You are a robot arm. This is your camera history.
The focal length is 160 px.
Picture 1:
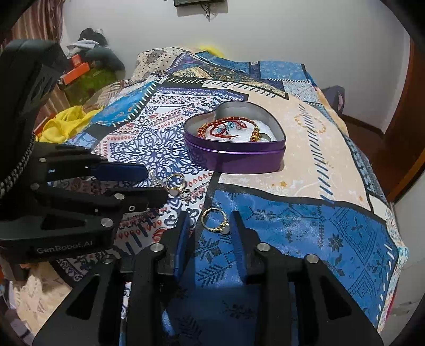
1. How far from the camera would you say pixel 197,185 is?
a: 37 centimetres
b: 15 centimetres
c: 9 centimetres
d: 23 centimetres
b: 15 centimetres
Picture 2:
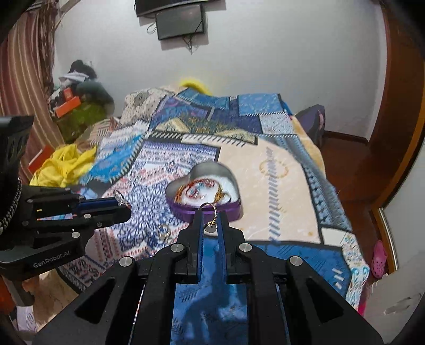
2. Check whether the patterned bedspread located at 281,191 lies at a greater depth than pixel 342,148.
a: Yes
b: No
b: No
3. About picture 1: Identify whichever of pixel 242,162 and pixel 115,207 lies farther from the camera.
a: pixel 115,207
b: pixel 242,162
b: pixel 242,162
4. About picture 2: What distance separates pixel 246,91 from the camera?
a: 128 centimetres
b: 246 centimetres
a: 128 centimetres
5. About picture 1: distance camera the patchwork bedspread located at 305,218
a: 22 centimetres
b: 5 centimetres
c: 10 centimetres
c: 10 centimetres
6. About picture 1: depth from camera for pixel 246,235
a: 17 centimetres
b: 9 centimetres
b: 9 centimetres
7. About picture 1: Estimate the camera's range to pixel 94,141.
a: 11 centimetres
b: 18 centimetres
b: 18 centimetres
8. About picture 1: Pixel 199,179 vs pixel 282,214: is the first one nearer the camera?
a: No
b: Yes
a: No
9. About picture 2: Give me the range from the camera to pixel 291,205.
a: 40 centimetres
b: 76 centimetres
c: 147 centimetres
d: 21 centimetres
d: 21 centimetres
